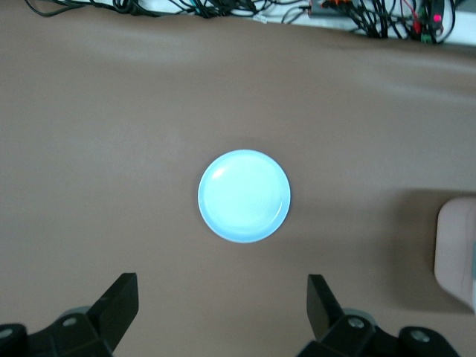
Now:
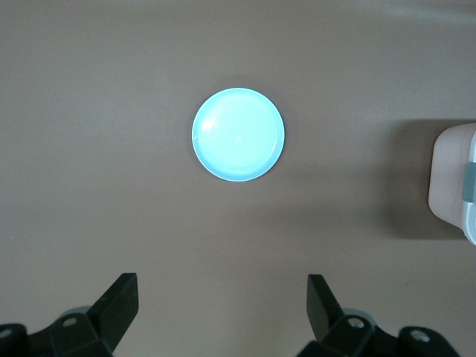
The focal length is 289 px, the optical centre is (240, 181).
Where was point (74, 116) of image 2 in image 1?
[83, 167]
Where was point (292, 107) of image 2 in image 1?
[299, 170]
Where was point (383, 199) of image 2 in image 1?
[388, 267]
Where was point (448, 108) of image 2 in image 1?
[450, 179]
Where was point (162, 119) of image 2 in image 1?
[170, 175]
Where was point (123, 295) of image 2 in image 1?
on the gripper
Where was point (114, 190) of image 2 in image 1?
[114, 243]
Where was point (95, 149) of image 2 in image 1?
[99, 201]
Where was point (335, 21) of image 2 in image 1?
[341, 93]
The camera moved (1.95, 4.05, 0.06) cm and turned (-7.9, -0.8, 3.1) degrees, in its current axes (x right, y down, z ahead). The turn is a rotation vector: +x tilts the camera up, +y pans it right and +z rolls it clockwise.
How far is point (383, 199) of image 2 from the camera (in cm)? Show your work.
Match in image 1: (388, 267)
Lens distortion: small
Corrected for the turn = (388, 267) rotated by (7.9, 0.8, -3.1) degrees = (392, 218)
Disparity in y = 218 − 199 = 19 px
Pixels from centre = 218 − 181 = 37 px
Depth = (focal length × move down − pixels from centre × move ahead) / disparity = (289 × 4.05 − 37 × 0.06) / 19 = (1170.45 − 2.22) / 19 = 1168.23 / 19 = 61.5 cm
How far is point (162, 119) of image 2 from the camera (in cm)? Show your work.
Match in image 1: (170, 175)
Lens distortion: small
Corrected for the turn = (170, 175) rotated by (7.9, 0.8, -3.1) degrees = (172, 139)
Disparity in y = 139 − 119 = 20 px
Pixels from centre = 139 − 181 = -42 px
Depth = (focal length × move down − pixels from centre × move ahead) / disparity = (289 × 4.05 − (-42) × 0.06) / 20 = (1170.45 − (-2.52)) / 20 = 1172.97 / 20 = 58.6 cm
